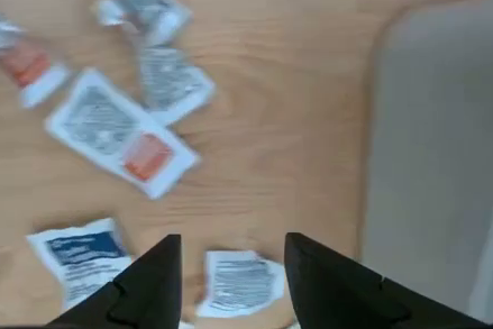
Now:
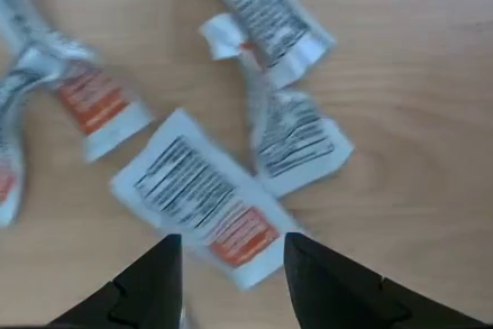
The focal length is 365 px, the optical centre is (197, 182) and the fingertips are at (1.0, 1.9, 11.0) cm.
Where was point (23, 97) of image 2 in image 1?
out of view
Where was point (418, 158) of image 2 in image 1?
[259, 91]
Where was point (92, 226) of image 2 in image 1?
[35, 159]
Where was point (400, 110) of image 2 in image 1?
[242, 58]
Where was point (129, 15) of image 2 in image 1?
[44, 0]
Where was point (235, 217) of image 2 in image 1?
[140, 142]
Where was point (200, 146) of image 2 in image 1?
[108, 92]
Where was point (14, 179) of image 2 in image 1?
out of view
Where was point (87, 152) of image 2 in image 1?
[24, 101]
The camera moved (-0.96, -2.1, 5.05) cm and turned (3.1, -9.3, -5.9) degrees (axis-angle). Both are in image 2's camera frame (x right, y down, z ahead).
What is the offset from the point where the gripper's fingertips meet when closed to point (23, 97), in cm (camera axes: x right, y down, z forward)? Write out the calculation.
Match in image 1: out of view, so can't triangulate
Depth ≈ 9.4 cm
Right of the camera = (x - centre x) · depth / focal length = (23 - 197) · 9.4 / 365 = -4.5 cm
Down from the camera = (y - centre y) · depth / focal length = (97 - 182) · 9.4 / 365 = -2.2 cm
Offset = (right, down, depth) - fingertips = (-4.5, -2.2, 9.4) - (1.0, 1.9, 11.0) = (-5.5, -4.1, -1.6) cm
If I closed now, would that point be between the fingertips? no
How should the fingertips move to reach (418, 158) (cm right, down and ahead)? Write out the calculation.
Match in image 1: (259, 91)
Lens distortion: small
With the camera's turn undone = (259, 91) rotated by (-3.1, 9.3, 5.9) degrees = (330, 118)
Parallax in x = 330 - 418 = -88 px
Pixels from centre = 330 - 197 = 133 px
Depth = (focal length · move right - pixels from centre · move ahead) / parallax = (365 · (-0.96) - 133 · 5.05) / (-88) = (-350.4 - 671.65) / (-88) = -1022.05 / (-88) = 11.6 cm
Right of the camera = (x - centre x) · depth / focal length = (418 - 197) · 11.6 / 365 = 7.0 cm
Down from the camera = (y - centre y) · depth / focal length = (158 - 182) · 11.6 / 365 = -0.8 cm
Offset = (right, down, depth) - fingertips = (7.0, -0.8, 11.6) - (1.0, 1.9, 11.0) = (6.0, -2.7, 0.6) cm
If I closed now, would that point be between the fingertips? no
